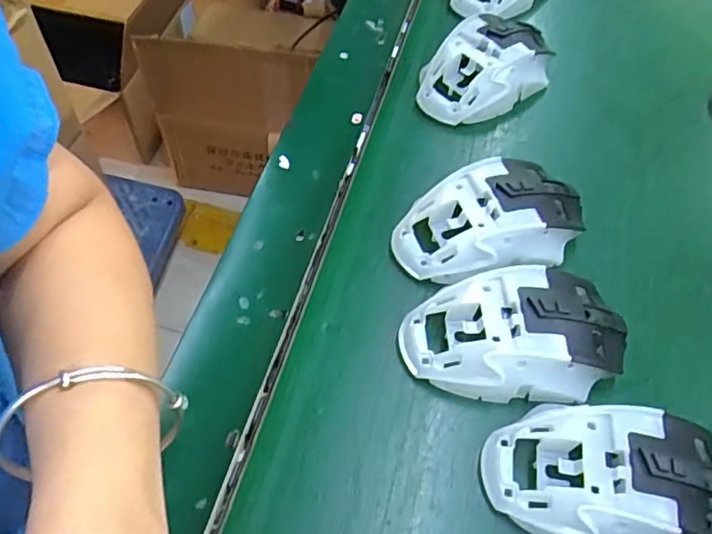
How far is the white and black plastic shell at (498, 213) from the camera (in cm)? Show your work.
Edges: (390, 239), (581, 206)
Actual span ≈ 11.3 cm
Apparent span = sqrt((581 - 390)^2 + (239 - 206)^2) = 194 px
Focal length ≈ 610 px
Depth = focal length * actual span / apparent span = 610 * 11.3 / 194 = 35.5 cm
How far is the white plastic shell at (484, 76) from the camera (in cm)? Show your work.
Edges: (418, 78), (548, 79)
Actual span ≈ 9.2 cm
Apparent span = sqrt((548 - 418)^2 + (79 - 78)^2) = 130 px
Depth = focal length * actual span / apparent span = 610 * 9.2 / 130 = 43.2 cm
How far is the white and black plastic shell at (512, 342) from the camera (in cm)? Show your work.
Edges: (398, 333), (627, 333)
Actual span ≈ 11.9 cm
Apparent span = 627 - 398 = 229 px
Depth = focal length * actual span / apparent span = 610 * 11.9 / 229 = 31.7 cm
